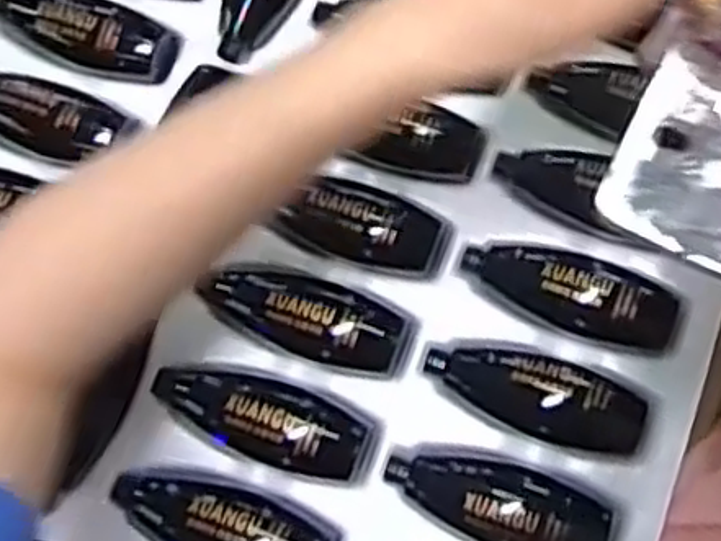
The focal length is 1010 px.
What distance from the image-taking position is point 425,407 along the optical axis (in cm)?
48.2

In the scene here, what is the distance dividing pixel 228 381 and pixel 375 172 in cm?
12.3

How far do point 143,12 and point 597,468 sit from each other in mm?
332

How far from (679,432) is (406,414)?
0.126 m

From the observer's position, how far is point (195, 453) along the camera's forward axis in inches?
19.34

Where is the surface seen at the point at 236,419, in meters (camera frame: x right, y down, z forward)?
(-0.054, 0.066, 0.470)

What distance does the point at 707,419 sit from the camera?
1.486 ft

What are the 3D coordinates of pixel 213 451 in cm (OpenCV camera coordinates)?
(-6.7, 8.4, 49.2)

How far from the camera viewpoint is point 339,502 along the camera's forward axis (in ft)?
1.574

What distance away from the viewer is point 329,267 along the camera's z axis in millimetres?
497

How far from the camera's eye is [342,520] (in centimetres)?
47.8

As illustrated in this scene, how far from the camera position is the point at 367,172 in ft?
1.669

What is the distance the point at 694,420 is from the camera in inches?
17.85

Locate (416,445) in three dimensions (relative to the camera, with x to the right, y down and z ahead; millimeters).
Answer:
(27, 81, 479)

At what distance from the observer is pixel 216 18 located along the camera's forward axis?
1.771 ft

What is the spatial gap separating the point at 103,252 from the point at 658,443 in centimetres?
26.0
